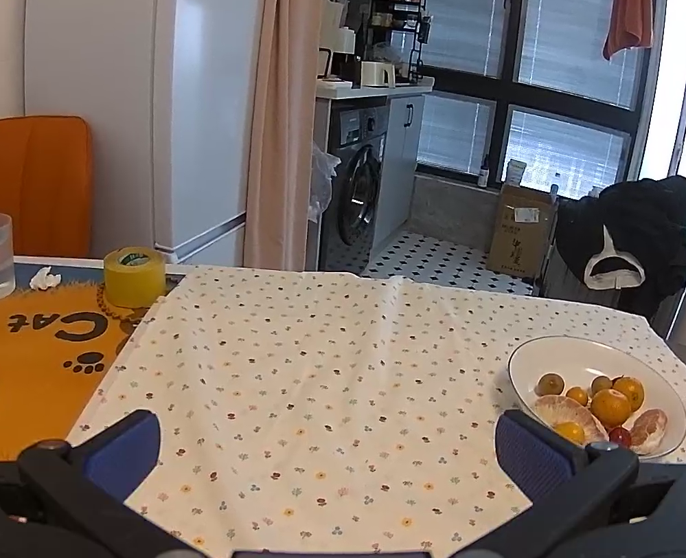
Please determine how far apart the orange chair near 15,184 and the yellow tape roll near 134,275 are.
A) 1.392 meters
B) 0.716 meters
B
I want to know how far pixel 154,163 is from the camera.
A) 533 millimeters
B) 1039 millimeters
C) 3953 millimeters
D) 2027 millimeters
B
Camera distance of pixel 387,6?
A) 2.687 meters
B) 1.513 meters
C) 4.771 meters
A
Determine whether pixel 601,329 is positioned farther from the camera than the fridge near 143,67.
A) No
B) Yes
A
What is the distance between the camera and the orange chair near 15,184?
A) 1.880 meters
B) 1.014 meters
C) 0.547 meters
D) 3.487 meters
B
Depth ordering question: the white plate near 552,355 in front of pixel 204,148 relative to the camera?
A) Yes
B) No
A
